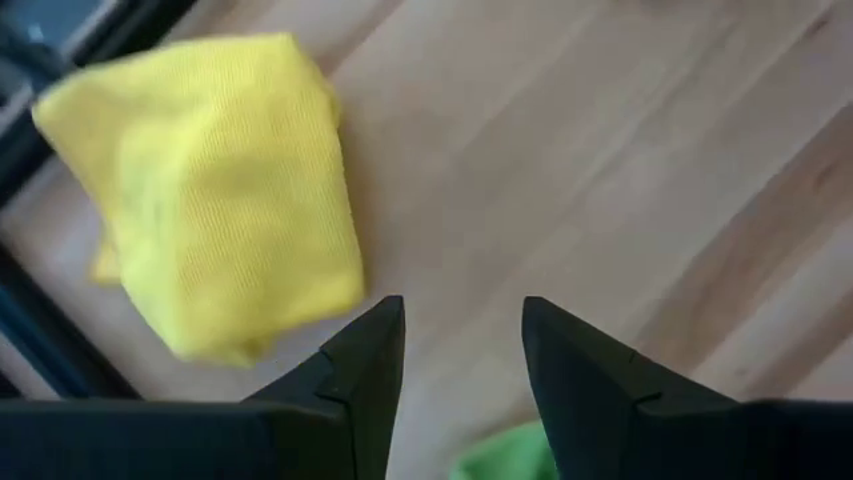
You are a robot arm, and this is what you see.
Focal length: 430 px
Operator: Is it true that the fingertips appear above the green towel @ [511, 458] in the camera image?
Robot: yes
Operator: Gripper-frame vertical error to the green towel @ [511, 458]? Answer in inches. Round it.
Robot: down 5 in
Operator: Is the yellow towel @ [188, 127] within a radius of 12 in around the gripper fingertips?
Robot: yes
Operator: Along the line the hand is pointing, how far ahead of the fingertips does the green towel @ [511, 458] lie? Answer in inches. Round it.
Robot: about 3 in
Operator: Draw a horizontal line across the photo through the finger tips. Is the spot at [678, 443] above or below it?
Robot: below
